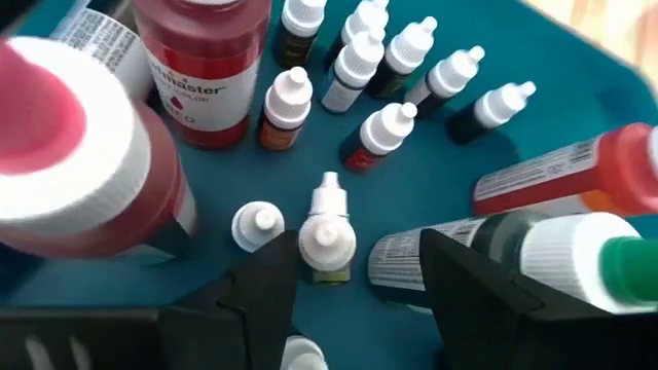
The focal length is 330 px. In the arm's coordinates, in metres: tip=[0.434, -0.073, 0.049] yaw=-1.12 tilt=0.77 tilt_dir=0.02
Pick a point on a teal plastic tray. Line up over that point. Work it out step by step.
Teal plastic tray: at (592, 98)
Where the gripper would land: (351, 250)
Gap right in the image ≈ 0.127 m
Gap up in the image ≈ 0.082 m
Image right, in the arm's axes = (cos(yaw), sin(yaw)) = (cos(-1.12), sin(-1.12)) = (0.436, -0.900)
Image up, in the arm's axes = (-sin(yaw), cos(yaw)) = (0.900, 0.436)
Move = gap right * image right + gap up * image up = 0.127 * (0.436, -0.900) + 0.082 * (0.900, 0.436) = (0.129, -0.079) m
Goal = tip + move = (0.434, -0.073) + (0.129, -0.079) = (0.563, -0.152) m
Length of the move = sqrt(0.129^2 + (-0.079)^2) = 0.151 m
Lined up already (within 0.02 m)? 0.151 >= 0.02, so no
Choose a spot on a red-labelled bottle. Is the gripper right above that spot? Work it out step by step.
Red-labelled bottle: at (202, 35)
Where the gripper would land: (351, 250)
Gap right in the image ≈ -0.056 m
Gap up in the image ≈ 0.043 m
Image right, in the arm's axes = (cos(yaw), sin(yaw)) = (cos(-1.12), sin(-1.12)) = (0.436, -0.900)
Image up, in the arm's axes = (-sin(yaw), cos(yaw)) = (0.900, 0.436)
Move = gap right * image right + gap up * image up = -0.056 * (0.436, -0.900) + 0.043 * (0.900, 0.436) = (0.014, 0.069) m
Goal = tip + move = (0.434, -0.073) + (0.014, 0.069) = (0.448, -0.004) m
Length of the move = sqrt(0.014^2 + 0.069^2) = 0.070 m
Lined up (within 0.02 m)? 0.070 >= 0.02, so no
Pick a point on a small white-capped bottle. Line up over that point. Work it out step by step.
Small white-capped bottle: at (501, 103)
Where the gripper would land: (351, 250)
Gap right in the image ≈ 0.079 m
Gap up in the image ≈ 0.076 m
Image right, in the arm's axes = (cos(yaw), sin(yaw)) = (cos(-1.12), sin(-1.12)) = (0.436, -0.900)
Image up, in the arm's axes = (-sin(yaw), cos(yaw)) = (0.900, 0.436)
Move = gap right * image right + gap up * image up = 0.079 * (0.436, -0.900) + 0.076 * (0.900, 0.436) = (0.103, -0.038) m
Goal = tip + move = (0.434, -0.073) + (0.103, -0.038) = (0.537, -0.111) m
Length of the move = sqrt(0.103^2 + (-0.038)^2) = 0.110 m
Lined up already (within 0.02 m)? 0.110 >= 0.02, so no
